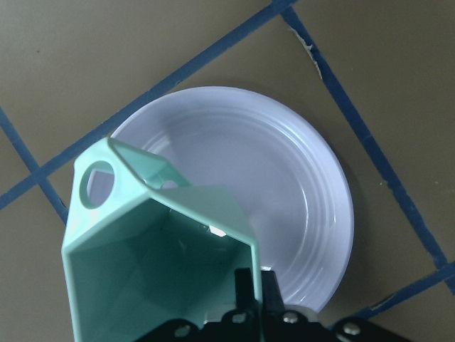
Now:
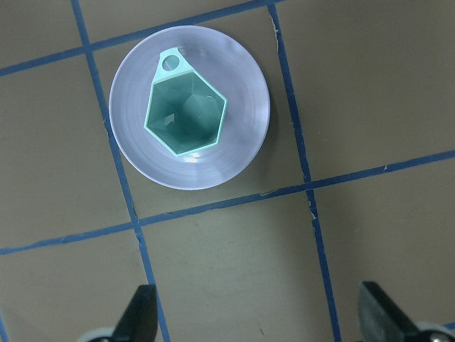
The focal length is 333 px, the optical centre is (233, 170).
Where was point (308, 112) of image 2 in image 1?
[407, 155]
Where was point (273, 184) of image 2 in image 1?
[384, 285]
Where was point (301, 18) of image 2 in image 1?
[343, 11]
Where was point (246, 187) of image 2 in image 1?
[342, 303]
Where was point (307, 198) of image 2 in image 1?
[451, 292]
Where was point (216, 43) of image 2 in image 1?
[220, 103]
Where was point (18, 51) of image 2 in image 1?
out of view
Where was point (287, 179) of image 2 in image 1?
[406, 271]
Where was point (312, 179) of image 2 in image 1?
[449, 260]
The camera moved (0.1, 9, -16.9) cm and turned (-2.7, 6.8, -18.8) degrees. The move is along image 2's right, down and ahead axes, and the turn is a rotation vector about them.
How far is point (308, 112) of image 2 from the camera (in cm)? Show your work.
In image 1: (407, 155)
Lens distortion: small
With the camera's turn undone = (407, 155) rotated by (2.7, -6.8, 18.8) degrees = (358, 188)
Shift in y = 188 - 112 = 76 px
Pixels from centre = 188 - 170 = 18 px
Depth = (focal length * move down - pixels from centre * move ahead) / shift = (333 * 9 - 18 * (-16.9)) / 76 = (2997 - (-304.2)) / 76 = 3301.2 / 76 = 43.4 cm
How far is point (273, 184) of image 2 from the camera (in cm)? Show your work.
In image 1: (384, 285)
Lens distortion: small
With the camera's turn undone = (384, 285) rotated by (2.7, -6.8, 18.8) degrees = (298, 298)
Shift in y = 298 - 184 = 114 px
Pixels from centre = 298 - 170 = 128 px
Depth = (focal length * move down - pixels from centre * move ahead) / shift = (333 * 9 - 128 * (-16.9)) / 114 = (2997 - (-2163.2)) / 114 = 5160.2 / 114 = 45.3 cm
